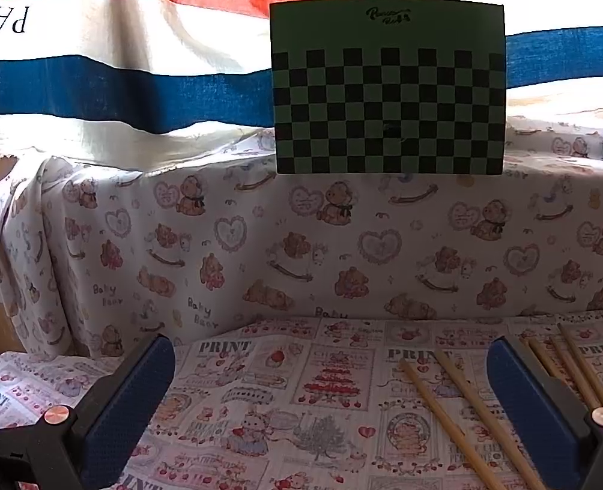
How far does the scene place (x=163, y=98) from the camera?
12.47 inches

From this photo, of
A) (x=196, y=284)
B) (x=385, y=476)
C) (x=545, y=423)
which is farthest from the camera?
(x=196, y=284)

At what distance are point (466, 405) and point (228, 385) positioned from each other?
17.7 centimetres

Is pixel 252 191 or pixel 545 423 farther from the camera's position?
pixel 252 191

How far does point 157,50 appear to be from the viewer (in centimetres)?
28.6

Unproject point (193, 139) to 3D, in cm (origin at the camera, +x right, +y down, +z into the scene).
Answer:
(-10.9, -10.4, 34.6)

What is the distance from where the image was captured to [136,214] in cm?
34.1

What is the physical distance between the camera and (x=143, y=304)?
0.381 m

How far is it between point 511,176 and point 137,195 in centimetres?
34.1

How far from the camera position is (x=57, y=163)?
341 mm

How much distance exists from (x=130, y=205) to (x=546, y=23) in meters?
0.497

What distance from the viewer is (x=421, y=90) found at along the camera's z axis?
23.4 centimetres

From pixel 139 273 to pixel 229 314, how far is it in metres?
0.111

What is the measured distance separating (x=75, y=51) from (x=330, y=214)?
0.293 meters

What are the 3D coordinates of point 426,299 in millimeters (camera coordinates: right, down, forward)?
(112, 50, 319)

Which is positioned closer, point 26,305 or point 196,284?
point 196,284

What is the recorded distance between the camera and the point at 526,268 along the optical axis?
0.955 feet

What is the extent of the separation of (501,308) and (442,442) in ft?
0.548

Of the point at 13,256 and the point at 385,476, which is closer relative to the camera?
the point at 385,476

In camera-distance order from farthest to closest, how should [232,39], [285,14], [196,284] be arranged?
[196,284]
[232,39]
[285,14]

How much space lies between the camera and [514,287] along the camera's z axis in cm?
30.0

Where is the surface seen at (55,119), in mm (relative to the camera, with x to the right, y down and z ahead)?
(-261, -127, 309)

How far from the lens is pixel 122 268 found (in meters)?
0.370
